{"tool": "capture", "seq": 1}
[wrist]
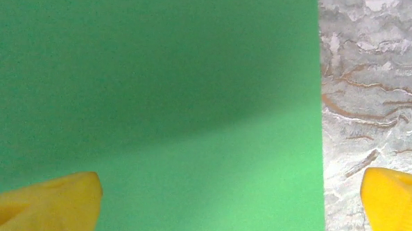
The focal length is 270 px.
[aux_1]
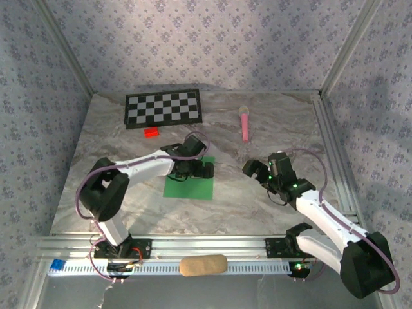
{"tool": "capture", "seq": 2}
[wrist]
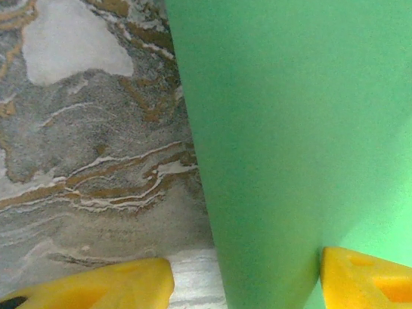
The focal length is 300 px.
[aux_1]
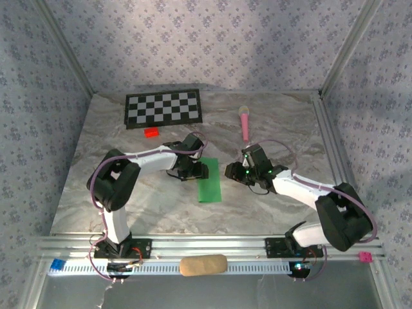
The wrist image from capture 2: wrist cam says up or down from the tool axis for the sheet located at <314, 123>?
Up

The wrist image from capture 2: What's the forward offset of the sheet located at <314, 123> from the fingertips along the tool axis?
Around 12 mm

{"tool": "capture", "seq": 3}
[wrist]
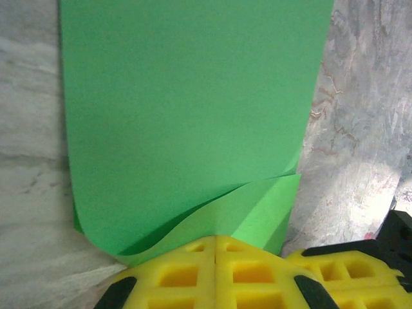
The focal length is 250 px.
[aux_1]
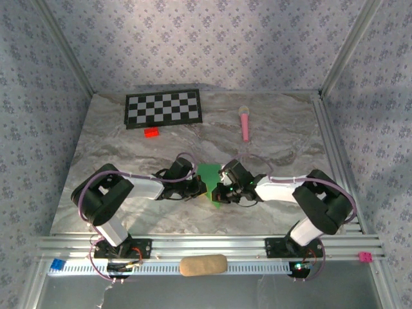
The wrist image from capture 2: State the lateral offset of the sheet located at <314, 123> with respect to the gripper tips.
Right by 21 mm

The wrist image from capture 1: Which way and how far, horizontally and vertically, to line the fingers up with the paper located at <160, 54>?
Left by 30 mm, up by 32 mm

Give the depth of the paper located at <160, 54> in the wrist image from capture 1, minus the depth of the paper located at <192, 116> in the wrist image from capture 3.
47 mm

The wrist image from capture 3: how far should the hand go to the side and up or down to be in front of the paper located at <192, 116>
Left by 6 mm, up by 51 mm

